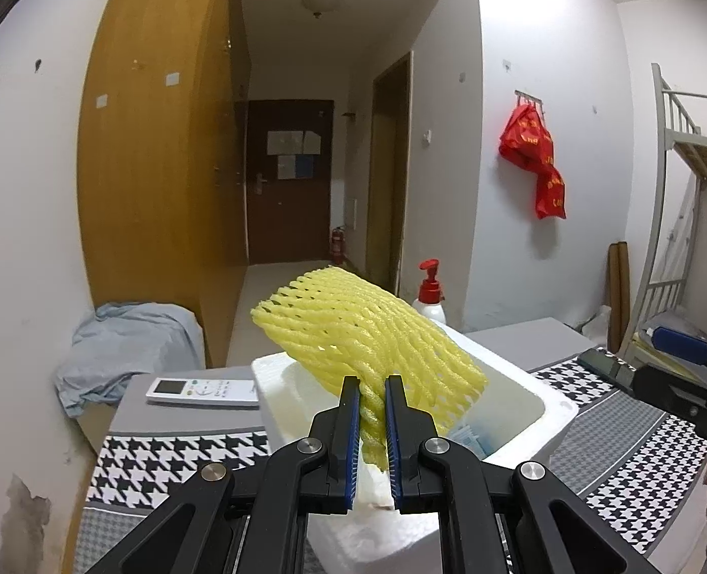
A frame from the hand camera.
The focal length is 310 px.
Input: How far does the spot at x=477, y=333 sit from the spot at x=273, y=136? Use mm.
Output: 3559
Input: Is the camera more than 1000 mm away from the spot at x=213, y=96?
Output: Yes
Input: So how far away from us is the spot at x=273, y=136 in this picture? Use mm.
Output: 3349
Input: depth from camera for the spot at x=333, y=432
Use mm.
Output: 86
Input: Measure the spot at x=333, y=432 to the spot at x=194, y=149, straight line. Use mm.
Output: 1439
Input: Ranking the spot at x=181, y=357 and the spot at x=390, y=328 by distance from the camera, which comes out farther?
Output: spot at x=181, y=357
